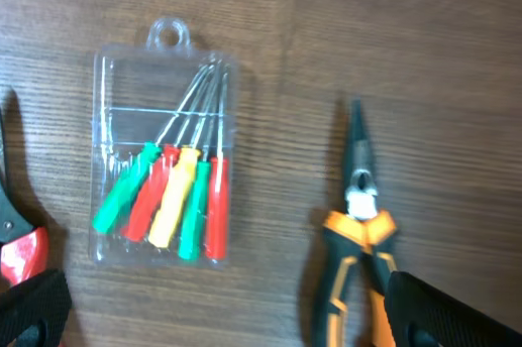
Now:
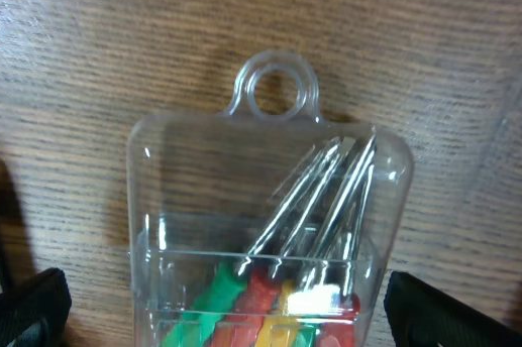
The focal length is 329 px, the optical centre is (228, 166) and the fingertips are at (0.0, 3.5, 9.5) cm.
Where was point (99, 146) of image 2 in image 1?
[73, 79]
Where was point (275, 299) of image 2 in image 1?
[177, 153]
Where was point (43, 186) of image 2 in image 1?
[37, 105]
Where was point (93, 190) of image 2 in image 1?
[68, 106]
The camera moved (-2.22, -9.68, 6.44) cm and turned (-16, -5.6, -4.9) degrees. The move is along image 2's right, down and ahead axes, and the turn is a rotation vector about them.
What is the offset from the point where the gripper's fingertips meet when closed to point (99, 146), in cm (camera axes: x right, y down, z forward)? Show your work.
In image 1: (73, 79)
Lens distortion: small
With the camera's turn undone = (73, 79) rotated by (16, 5.6, 4.9) degrees = (107, -37)
Parallax in y = -37 - 146 = -183 px
Pixels from centre = -37 - 166 = -203 px
Depth = (focal length * move down - pixels from centre * move ahead) / parallax = (329 * (-9.68) - (-203) * 6.44) / (-183) = (-3184.72 - (-1307.32)) / (-183) = -1877.4 / (-183) = 10.3 cm
Right of the camera = (x - centre x) * depth / focal length = (99 - 228) * 10.3 / 329 = -4.0 cm
Down from the camera = (y - centre y) * depth / focal length = (146 - 166) * 10.3 / 329 = -0.6 cm
Offset = (right, down, depth) - fingertips = (-4.0, -0.6, 10.3) - (0.0, 3.5, 9.5) = (-4.0, -4.1, 0.8) cm
Between the fingers? no
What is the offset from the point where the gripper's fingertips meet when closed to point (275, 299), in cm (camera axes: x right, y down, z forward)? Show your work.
In image 1: (177, 153)
Lens distortion: small
With the camera's turn undone = (177, 153) rotated by (16, 5.6, 4.9) degrees = (213, 55)
Parallax in y = 55 - 299 = -244 px
Pixels from centre = 55 - 166 = -111 px
Depth = (focal length * move down - pixels from centre * move ahead) / parallax = (329 * (-9.68) - (-111) * 6.44) / (-244) = (-3184.72 - (-714.84)) / (-244) = -2469.88 / (-244) = 10.1 cm
Right of the camera = (x - centre x) * depth / focal length = (275 - 228) * 10.1 / 329 = 1.4 cm
Down from the camera = (y - centre y) * depth / focal length = (299 - 166) * 10.1 / 329 = 4.1 cm
Offset = (right, down, depth) - fingertips = (1.4, 4.1, 10.1) - (0.0, 3.5, 9.5) = (1.4, 0.6, 0.6) cm
Between the fingers? yes
